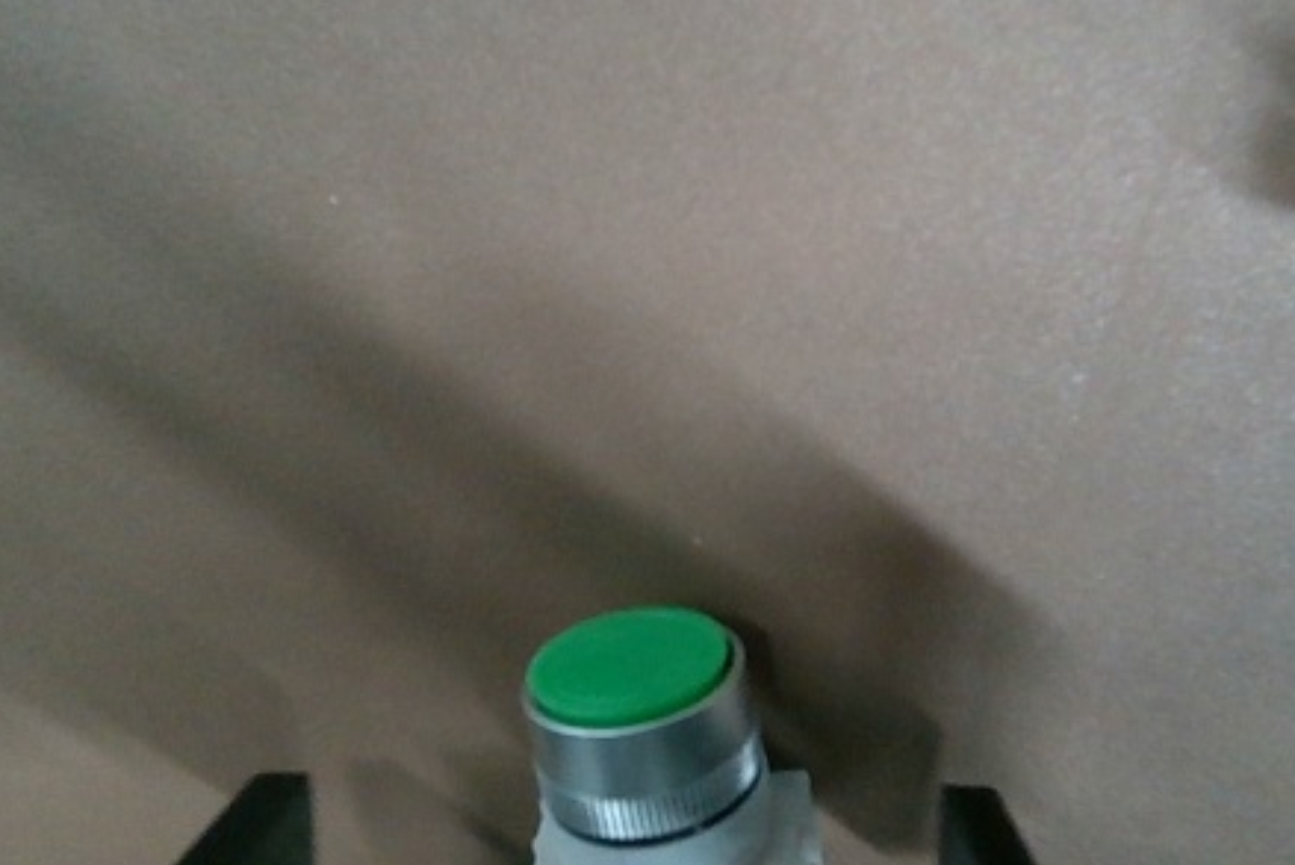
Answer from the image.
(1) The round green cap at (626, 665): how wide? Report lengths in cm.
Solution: Around 2.4 centimetres, I'd say.
